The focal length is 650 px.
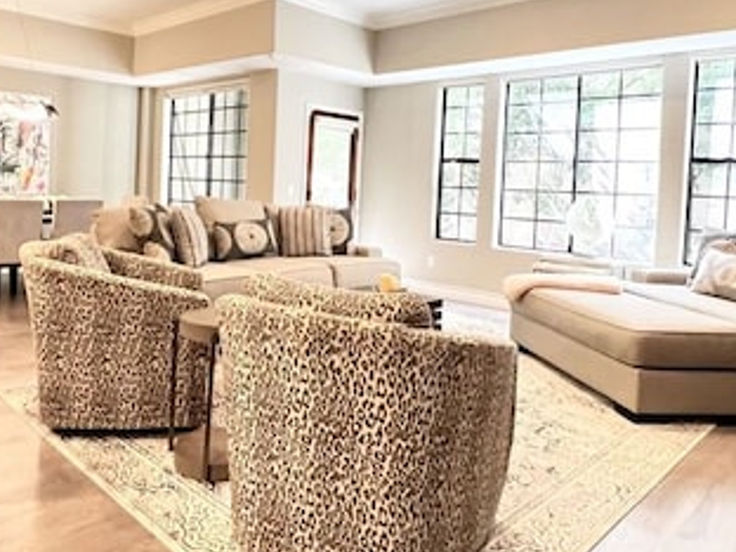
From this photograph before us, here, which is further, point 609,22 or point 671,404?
point 609,22

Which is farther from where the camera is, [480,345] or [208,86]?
[208,86]

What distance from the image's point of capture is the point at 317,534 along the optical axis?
1.96 meters

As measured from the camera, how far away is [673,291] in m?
4.78

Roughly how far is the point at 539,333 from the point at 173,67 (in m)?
4.77

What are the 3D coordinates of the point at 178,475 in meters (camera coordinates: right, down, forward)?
(-0.77, 0.77, 2.62)

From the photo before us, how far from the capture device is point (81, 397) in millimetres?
2853

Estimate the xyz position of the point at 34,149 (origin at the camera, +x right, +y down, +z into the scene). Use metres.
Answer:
(-3.95, -1.51, 7.18)

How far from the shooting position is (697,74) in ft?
18.3

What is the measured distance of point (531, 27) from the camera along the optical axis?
18.7ft

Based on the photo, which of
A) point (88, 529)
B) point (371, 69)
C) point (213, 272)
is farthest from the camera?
point (371, 69)

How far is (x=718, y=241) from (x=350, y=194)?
3.93m

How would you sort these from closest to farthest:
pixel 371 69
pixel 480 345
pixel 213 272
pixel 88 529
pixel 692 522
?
pixel 480 345 → pixel 88 529 → pixel 692 522 → pixel 213 272 → pixel 371 69

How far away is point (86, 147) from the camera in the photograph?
772 centimetres

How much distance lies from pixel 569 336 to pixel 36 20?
20.4ft

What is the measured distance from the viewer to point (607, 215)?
20.5 feet

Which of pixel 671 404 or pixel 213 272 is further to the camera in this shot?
pixel 213 272

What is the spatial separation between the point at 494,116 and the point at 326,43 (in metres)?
1.89

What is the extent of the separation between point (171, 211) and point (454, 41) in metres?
3.27

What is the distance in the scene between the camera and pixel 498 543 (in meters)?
2.36

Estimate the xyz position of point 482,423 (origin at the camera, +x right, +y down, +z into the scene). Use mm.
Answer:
(300, 386, 1876)

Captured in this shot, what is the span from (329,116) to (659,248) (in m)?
3.53

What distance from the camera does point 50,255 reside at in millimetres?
2827
